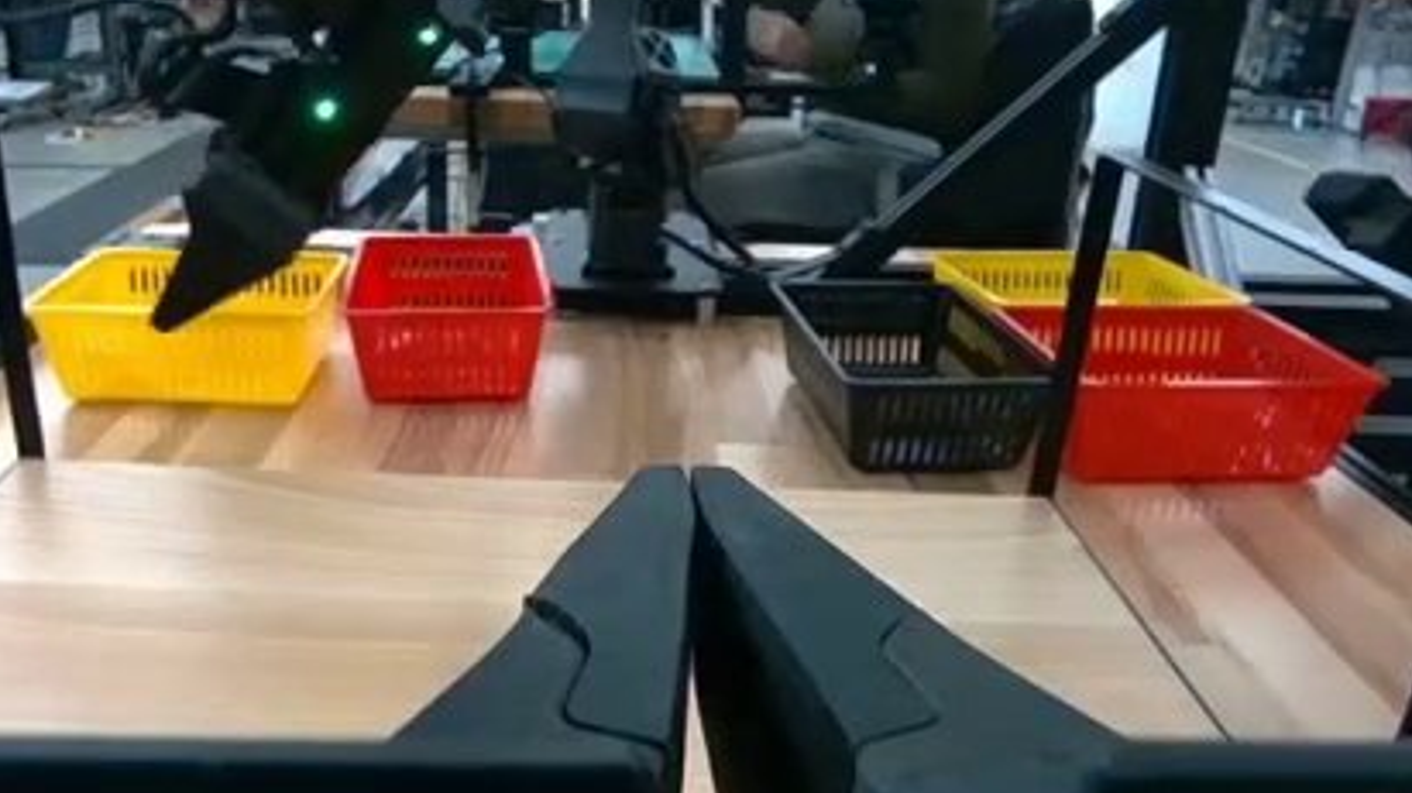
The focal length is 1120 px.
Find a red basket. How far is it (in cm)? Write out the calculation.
Position in the image: (468, 351)
Edges: (348, 317), (544, 317)
Size in pixels = 544 − 348 = 196 px
Real size ≈ 10.6 cm
Depth = focal length × real size / size in pixels = 1120 × 10.6 / 196 = 60.6 cm
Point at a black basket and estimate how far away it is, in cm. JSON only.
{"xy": [956, 420], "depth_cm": 55.1}
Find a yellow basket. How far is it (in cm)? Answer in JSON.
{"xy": [238, 355], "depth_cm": 61.1}
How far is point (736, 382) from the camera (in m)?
0.660
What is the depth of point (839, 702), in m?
0.062
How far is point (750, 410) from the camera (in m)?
0.623
